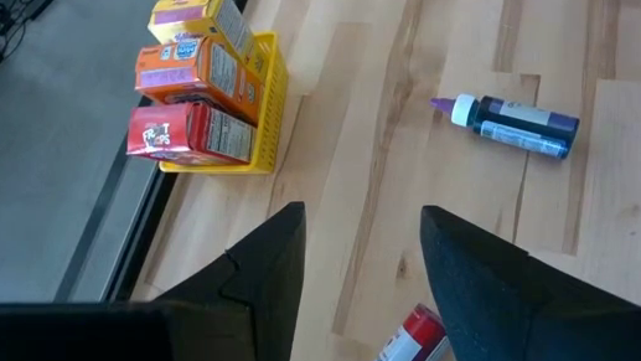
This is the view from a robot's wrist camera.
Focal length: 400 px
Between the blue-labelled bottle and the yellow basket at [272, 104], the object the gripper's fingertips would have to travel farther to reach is the yellow basket.
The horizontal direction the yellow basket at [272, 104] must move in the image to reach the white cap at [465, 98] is right.
